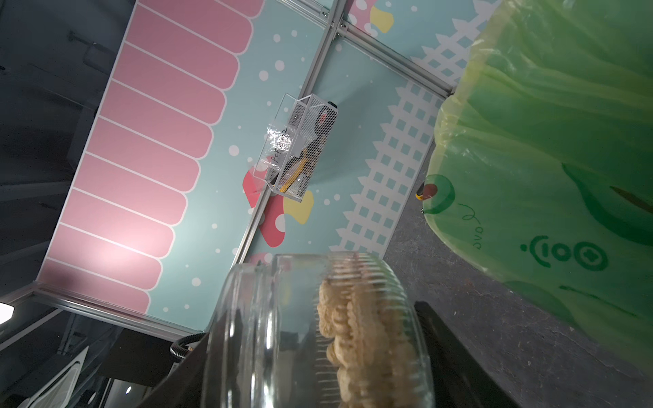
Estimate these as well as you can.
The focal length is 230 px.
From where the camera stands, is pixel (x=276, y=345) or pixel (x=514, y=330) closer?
pixel (x=276, y=345)
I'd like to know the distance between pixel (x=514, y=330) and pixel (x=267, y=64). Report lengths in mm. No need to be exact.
798mm
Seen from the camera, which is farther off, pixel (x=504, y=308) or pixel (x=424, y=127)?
pixel (x=424, y=127)
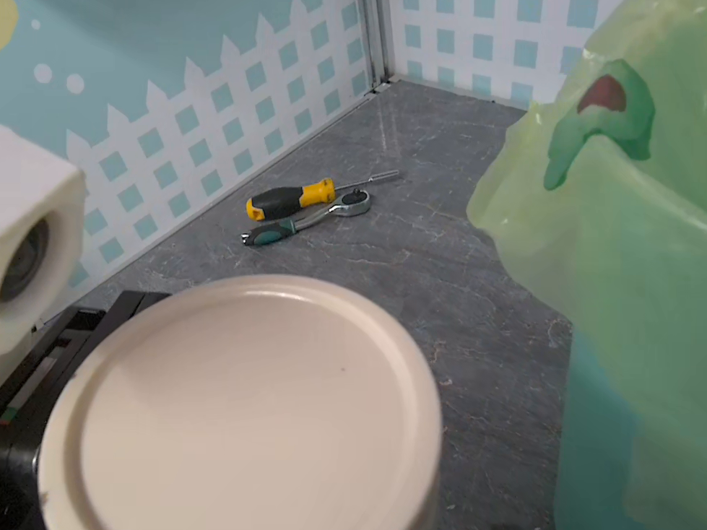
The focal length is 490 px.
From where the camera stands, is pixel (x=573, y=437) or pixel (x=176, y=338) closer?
pixel (x=176, y=338)
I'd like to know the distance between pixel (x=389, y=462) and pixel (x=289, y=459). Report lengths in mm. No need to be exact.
17mm
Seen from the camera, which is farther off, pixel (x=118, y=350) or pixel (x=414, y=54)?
pixel (x=414, y=54)
